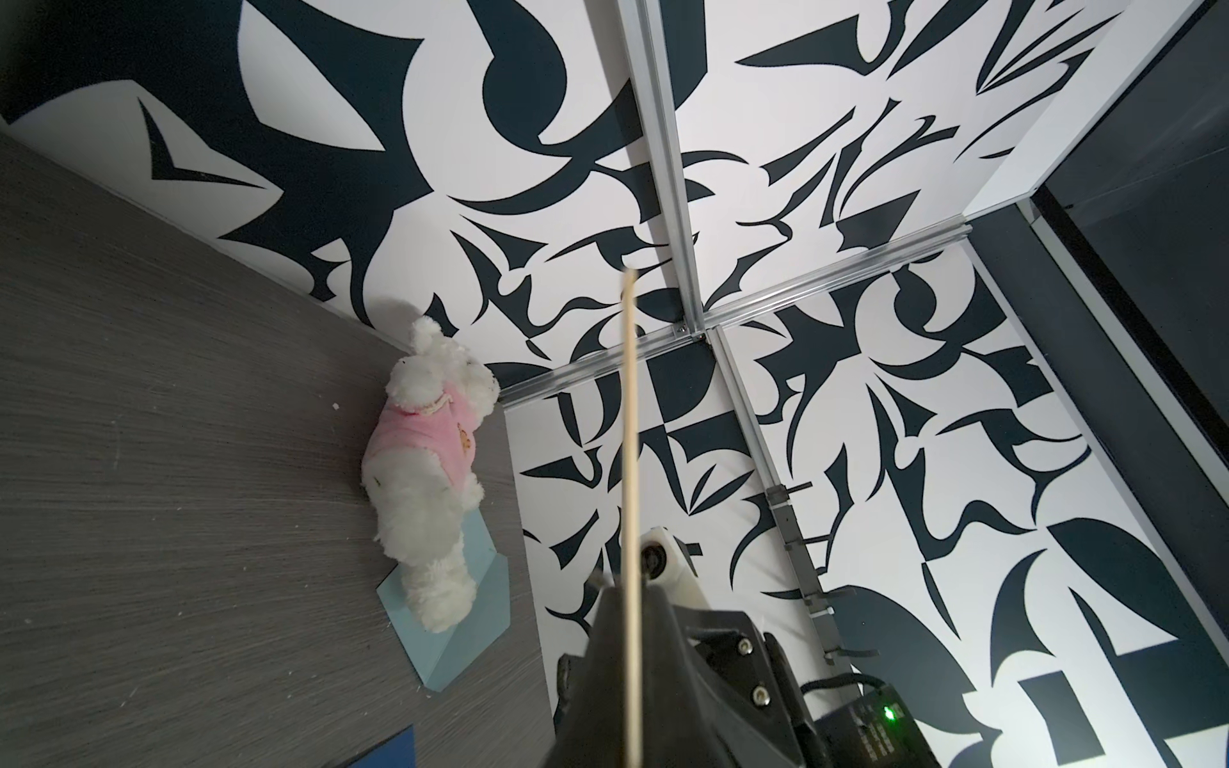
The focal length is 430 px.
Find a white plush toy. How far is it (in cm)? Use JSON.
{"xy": [420, 484], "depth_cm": 36.1}
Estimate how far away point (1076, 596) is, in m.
0.625
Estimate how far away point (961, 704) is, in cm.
61.7
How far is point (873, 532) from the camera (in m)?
0.705
